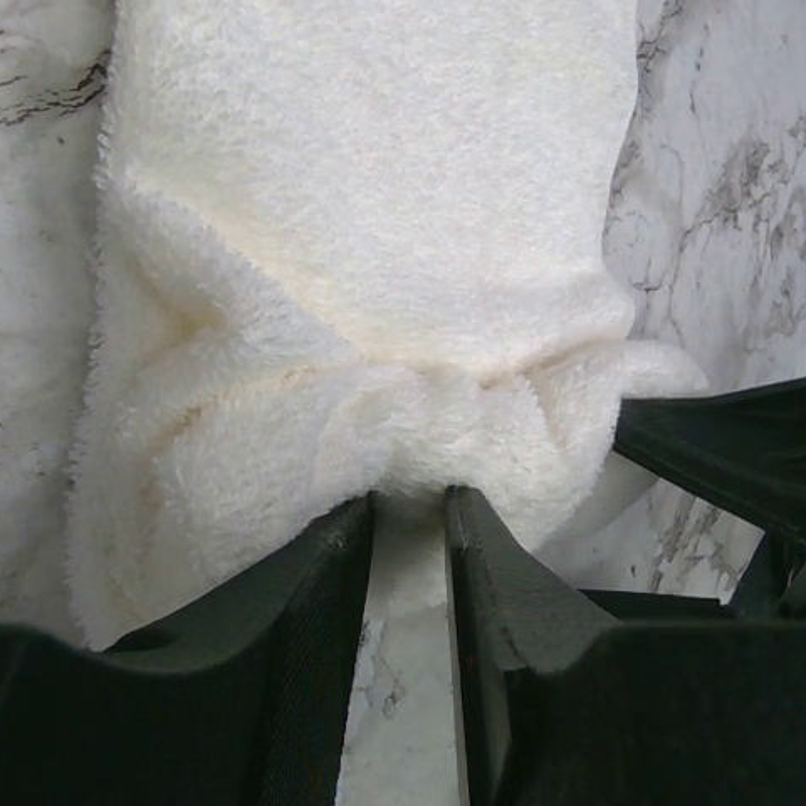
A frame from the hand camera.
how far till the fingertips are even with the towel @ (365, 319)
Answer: about 27 millimetres
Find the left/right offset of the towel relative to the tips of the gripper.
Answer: 7 millimetres to the left
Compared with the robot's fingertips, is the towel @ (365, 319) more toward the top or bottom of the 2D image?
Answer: top
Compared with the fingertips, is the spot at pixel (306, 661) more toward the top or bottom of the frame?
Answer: bottom
